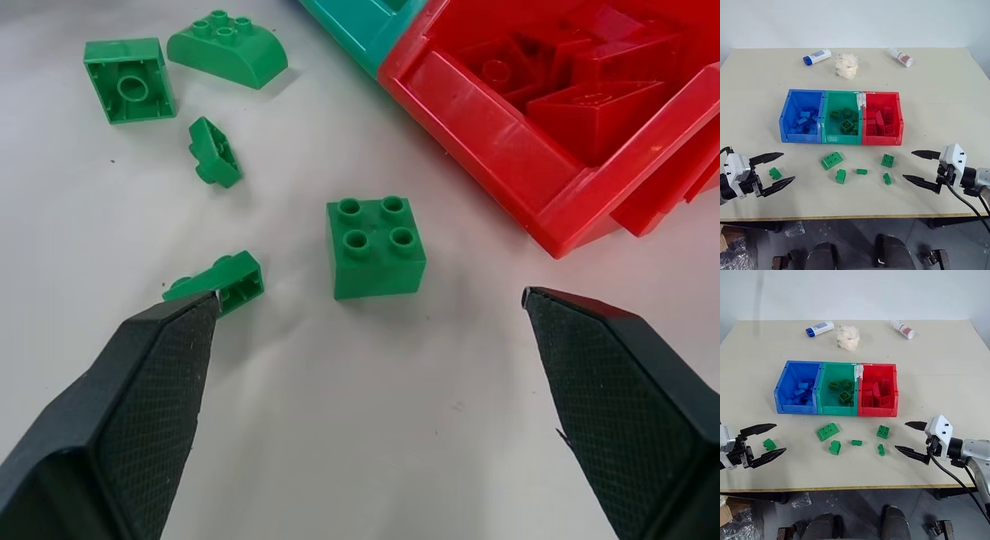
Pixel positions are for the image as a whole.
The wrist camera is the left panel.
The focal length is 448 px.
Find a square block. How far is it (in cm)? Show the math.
Pixel: (377, 244)
Opposite edges: (373, 200), (382, 295)
Span in the image = sqrt((382 - 373)^2 + (295 - 200)^2) = 95 px
Actual span ≈ 3.5 cm
Depth = focal length * actual span / span in the image = 448 * 3.5 / 95 = 16.5 cm
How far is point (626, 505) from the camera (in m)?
0.067
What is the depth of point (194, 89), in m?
0.229
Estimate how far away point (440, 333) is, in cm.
15.5
